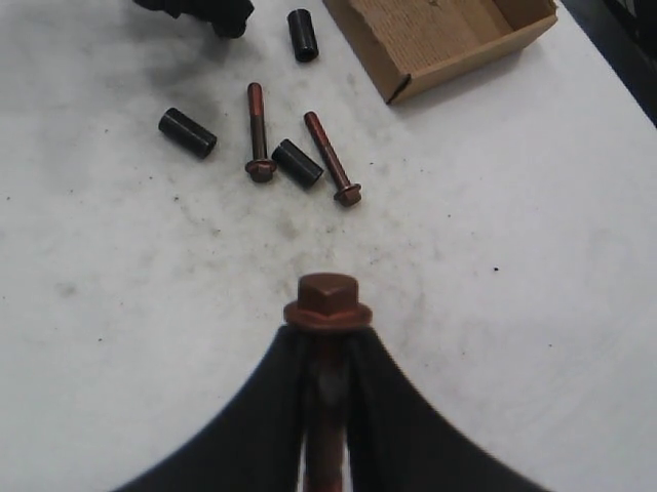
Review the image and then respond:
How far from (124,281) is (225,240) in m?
0.063

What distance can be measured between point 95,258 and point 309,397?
232mm

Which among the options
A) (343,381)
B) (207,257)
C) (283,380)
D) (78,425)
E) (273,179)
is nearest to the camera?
(283,380)

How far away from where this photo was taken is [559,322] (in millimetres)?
363

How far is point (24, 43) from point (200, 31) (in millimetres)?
113

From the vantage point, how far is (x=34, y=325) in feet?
0.925

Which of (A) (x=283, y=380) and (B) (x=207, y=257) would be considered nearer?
(A) (x=283, y=380)

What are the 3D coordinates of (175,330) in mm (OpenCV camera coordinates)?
(-92, 63, 298)

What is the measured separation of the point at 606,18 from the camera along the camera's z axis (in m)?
0.469

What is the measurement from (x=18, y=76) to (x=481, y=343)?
34.8 centimetres

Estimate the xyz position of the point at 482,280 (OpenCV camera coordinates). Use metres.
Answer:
(0.108, 0.040, 0.358)

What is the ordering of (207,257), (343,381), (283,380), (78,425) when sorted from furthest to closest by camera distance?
1. (207,257)
2. (78,425)
3. (343,381)
4. (283,380)

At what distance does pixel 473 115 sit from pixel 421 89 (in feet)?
0.166

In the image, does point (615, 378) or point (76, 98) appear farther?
point (615, 378)

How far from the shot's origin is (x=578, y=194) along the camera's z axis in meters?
0.401

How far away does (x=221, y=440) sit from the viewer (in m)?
0.071

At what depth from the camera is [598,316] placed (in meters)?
0.372

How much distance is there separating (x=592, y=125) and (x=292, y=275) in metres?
0.290

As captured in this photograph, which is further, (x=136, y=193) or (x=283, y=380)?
(x=136, y=193)

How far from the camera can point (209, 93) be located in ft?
1.149

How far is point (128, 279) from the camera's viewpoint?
11.84 inches

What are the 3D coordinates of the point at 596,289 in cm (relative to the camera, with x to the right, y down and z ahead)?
(19.9, 4.9, 37.9)

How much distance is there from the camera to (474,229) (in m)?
0.369
